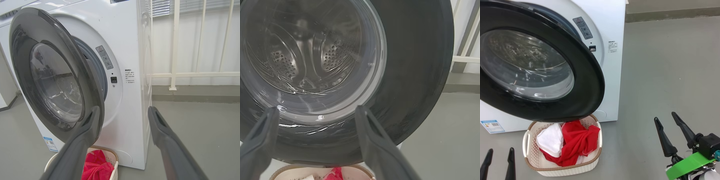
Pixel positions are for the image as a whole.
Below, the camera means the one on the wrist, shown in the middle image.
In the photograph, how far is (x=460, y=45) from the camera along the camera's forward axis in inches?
60.76

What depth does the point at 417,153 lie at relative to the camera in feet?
2.985

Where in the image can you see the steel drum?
(309,52)

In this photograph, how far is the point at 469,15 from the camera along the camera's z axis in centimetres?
146.0

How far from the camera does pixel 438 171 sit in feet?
2.764

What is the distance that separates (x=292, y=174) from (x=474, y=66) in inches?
61.56

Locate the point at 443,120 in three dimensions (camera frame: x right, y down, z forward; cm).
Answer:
(48.0, 18.1, 124.7)

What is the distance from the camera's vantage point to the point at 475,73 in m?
1.639

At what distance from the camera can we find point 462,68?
160.4 cm

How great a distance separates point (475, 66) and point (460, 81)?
19.6cm

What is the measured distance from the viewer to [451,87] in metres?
1.531

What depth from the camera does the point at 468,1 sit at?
141.9 centimetres

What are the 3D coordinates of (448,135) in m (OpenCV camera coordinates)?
(0.454, 0.240, 1.109)

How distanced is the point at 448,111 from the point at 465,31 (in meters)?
0.590
